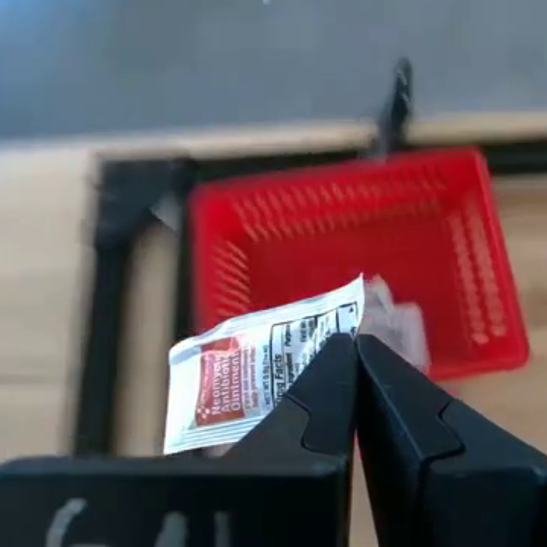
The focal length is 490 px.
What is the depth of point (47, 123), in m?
1.399
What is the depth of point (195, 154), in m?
0.321
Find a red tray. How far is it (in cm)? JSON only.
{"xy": [356, 242], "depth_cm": 30.3}
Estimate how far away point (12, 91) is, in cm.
144.6
